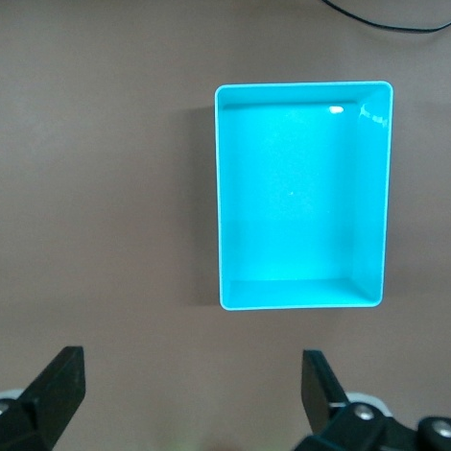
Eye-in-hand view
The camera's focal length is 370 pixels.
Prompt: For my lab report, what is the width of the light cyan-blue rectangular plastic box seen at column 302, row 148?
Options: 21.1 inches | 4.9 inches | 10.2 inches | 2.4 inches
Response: 10.2 inches

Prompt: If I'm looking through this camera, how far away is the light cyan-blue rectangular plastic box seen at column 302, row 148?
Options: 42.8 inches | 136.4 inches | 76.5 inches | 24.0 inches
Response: 24.0 inches

